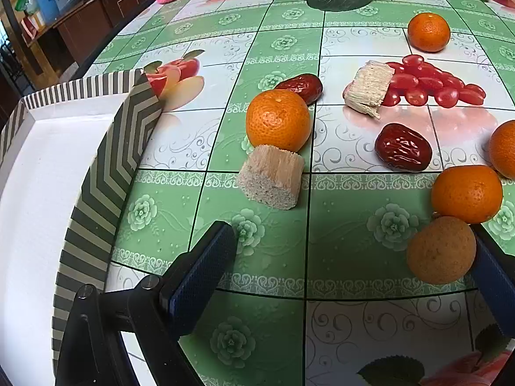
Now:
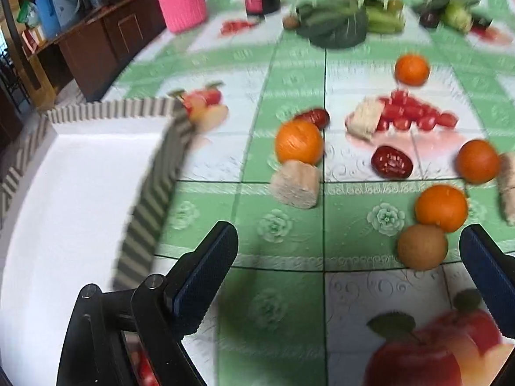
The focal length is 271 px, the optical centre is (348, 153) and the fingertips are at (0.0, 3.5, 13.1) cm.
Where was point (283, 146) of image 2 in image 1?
[254, 125]
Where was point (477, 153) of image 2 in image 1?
out of view
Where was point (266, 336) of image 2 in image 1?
[230, 375]
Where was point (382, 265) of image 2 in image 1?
[385, 293]
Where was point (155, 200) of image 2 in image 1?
[106, 195]
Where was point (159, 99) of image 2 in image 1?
[121, 72]
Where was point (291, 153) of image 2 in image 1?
[263, 135]
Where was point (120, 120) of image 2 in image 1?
[86, 100]
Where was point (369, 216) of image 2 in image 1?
[370, 222]
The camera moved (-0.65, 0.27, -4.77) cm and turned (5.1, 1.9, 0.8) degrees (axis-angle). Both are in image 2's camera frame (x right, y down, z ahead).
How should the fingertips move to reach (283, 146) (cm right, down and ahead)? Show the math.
In image 1: (254, 125)
Lens distortion: small
Corrected for the turn = (254, 125) rotated by (-5.1, -1.9, -0.8) degrees = (244, 150)
Shift in x = 244 − 283 = -39 px
Pixels from centre = 244 − 348 = -104 px
Depth = (focal length × move right − pixels from centre × move ahead) / shift = (271 × (-0.65) − (-104) × (-4.77)) / (-39) = (-176.15 − 496.08) / (-39) = -672.23 / (-39) = 17.2 cm
Right of the camera = (x − centre x) × depth / focal length = (283 − 348) × 17.2 / 271 = -4.1 cm
Down from the camera = (y − centre y) × depth / focal length = (146 − 153) × 17.2 / 271 = -0.4 cm
From the fingertips = (right, down, depth) − fingertips = (-4.1, -0.4, 17.2) − (0.0, 3.5, 13.1) = (-4.1, -3.9, 4.1) cm
Would the fingertips close on that exact spot? no
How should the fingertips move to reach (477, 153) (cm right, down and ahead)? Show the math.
In image 1: out of view, so can't triangulate
Depth by eye ≈ 16.4 cm
Right of the camera ≈ 8.5 cm
Down from the camera ≈ 0.0 cm
From the fingertips = (right, down, depth) − fingertips = (8.5, 0.0, 16.4) − (0.0, 3.5, 13.1) = (8.5, -3.5, 3.3) cm
Would the fingertips close on that exact spot? no
